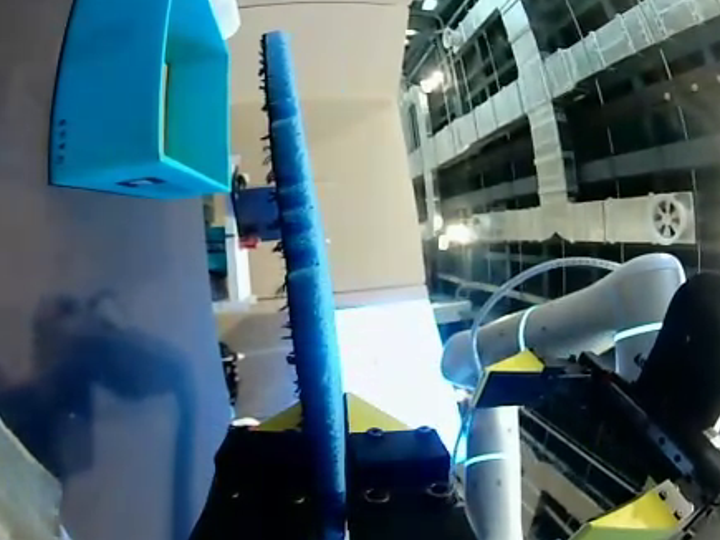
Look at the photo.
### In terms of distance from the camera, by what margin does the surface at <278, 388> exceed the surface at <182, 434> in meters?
Looks like 1.50 meters.

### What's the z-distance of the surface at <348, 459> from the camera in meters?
0.07 meters.

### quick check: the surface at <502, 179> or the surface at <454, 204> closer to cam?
That would be the surface at <502, 179>.

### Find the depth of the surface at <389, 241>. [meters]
The depth is 2.44 meters.

